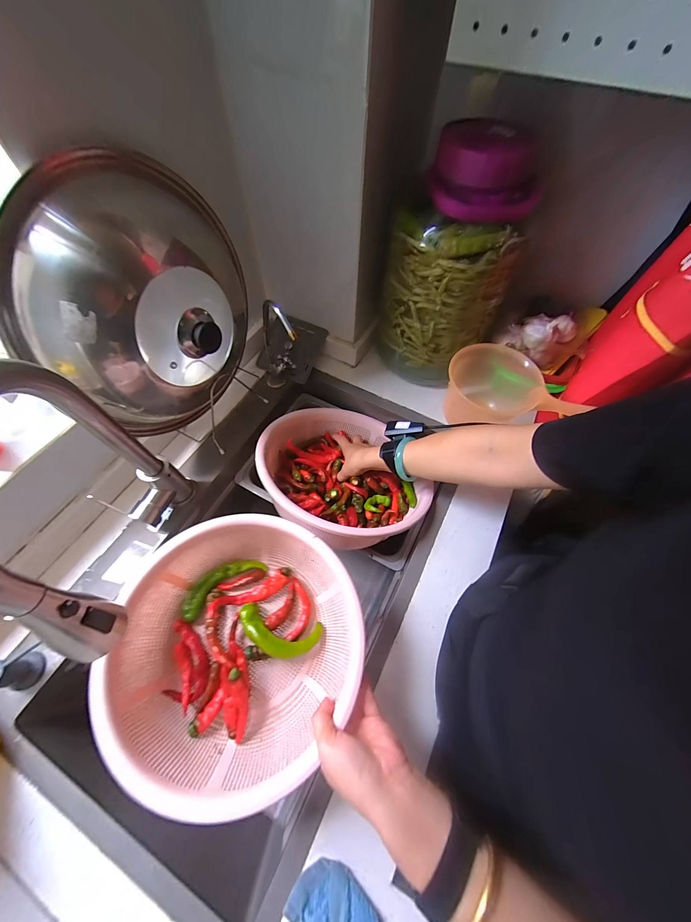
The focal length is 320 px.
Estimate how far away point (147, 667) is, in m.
0.332
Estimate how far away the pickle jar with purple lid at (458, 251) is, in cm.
52.9
